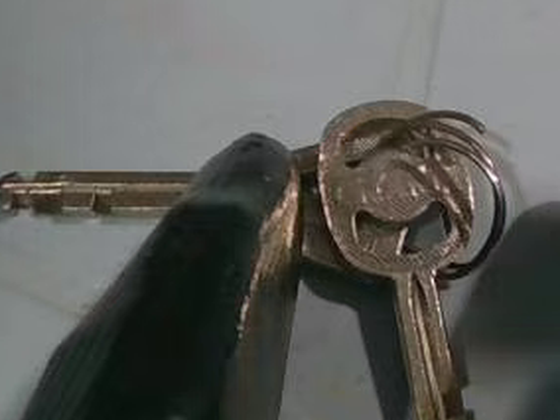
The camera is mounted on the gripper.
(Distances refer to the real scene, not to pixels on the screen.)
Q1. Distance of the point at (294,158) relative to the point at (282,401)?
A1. 35 mm

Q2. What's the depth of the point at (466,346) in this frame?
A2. 103 mm

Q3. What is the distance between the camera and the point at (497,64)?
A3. 122 mm

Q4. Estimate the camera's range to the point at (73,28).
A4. 125 mm

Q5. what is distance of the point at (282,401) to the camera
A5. 101 mm

